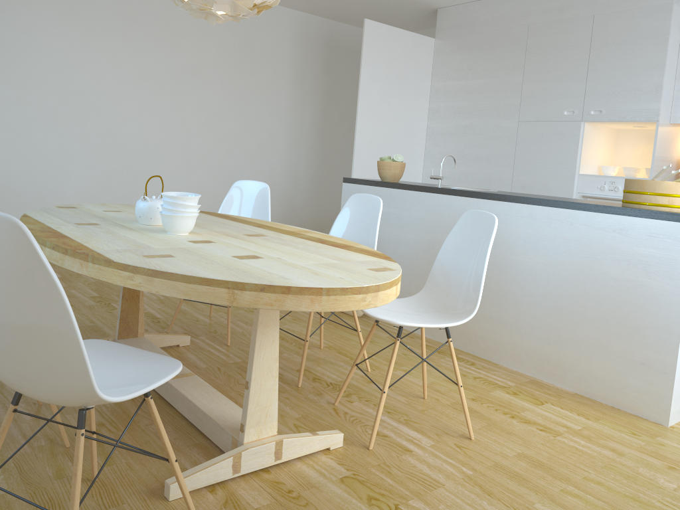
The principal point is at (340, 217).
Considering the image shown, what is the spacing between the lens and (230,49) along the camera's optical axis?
20.0 feet

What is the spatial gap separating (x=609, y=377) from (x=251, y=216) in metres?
2.18

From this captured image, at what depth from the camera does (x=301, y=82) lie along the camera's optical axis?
670cm

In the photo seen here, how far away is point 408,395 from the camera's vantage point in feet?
9.00

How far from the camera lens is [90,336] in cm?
323

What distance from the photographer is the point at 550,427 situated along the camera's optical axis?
2.51 meters

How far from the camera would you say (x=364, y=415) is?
2486 millimetres

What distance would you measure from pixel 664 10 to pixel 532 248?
2471mm

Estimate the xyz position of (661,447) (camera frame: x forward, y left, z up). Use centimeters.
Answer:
(241, -132, -94)

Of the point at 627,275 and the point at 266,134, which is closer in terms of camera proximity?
the point at 627,275

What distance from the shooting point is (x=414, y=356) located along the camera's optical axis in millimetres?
3315

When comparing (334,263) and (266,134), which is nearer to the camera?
(334,263)

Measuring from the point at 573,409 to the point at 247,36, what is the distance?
4914 millimetres

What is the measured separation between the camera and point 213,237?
2.28 m

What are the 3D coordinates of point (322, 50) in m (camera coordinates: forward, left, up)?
(6.83, 0.20, 1.95)

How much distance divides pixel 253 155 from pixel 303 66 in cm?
119

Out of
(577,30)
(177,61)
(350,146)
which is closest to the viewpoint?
(577,30)

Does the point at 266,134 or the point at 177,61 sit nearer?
the point at 177,61

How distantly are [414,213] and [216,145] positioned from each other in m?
3.01

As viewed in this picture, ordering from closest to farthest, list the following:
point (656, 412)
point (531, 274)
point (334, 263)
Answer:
point (334, 263)
point (656, 412)
point (531, 274)

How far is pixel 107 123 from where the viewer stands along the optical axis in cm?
541

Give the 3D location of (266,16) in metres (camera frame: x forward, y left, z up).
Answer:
(6.32, 0.79, 2.16)

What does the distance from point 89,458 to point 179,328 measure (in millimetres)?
1537
